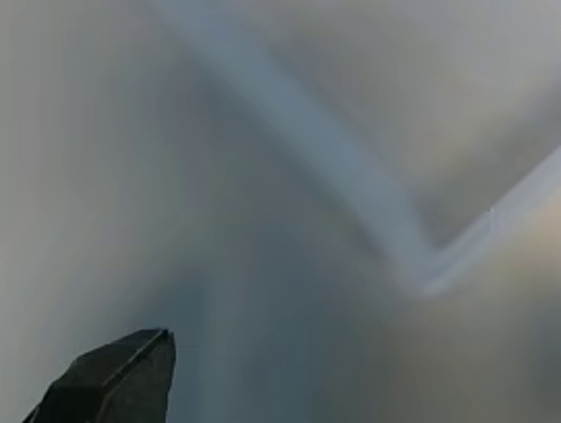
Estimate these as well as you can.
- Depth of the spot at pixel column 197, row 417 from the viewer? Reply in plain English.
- The depth of the spot at pixel column 197, row 417 is 0.150 meters.
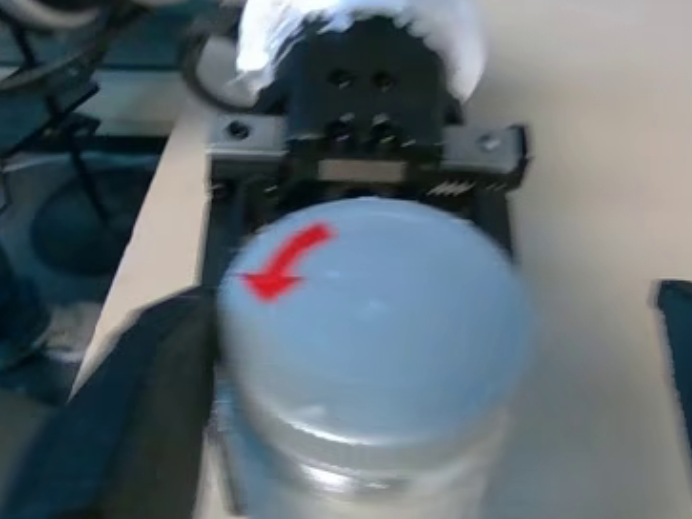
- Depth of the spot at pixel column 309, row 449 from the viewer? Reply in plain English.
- The depth of the spot at pixel column 309, row 449 is 0.106 meters.
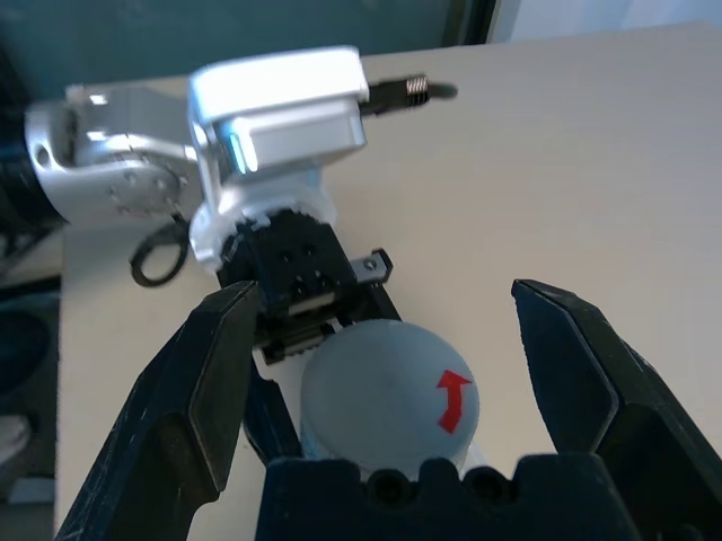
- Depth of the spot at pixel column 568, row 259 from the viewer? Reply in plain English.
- The depth of the spot at pixel column 568, row 259 is 0.423 meters.
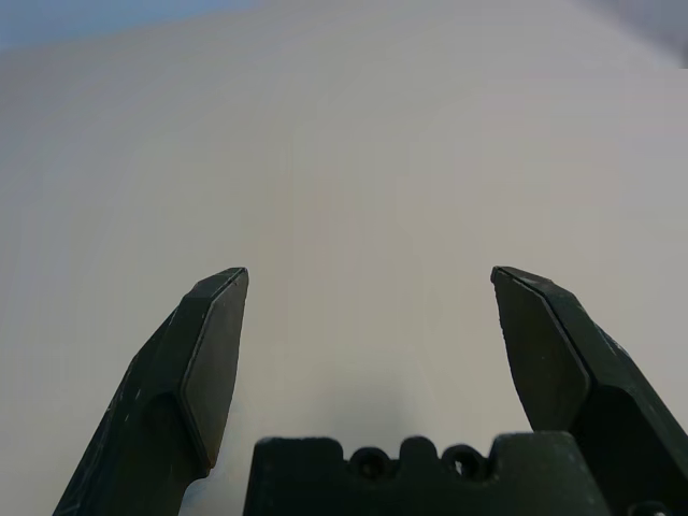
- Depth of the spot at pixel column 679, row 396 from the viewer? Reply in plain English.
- The depth of the spot at pixel column 679, row 396 is 0.170 meters.
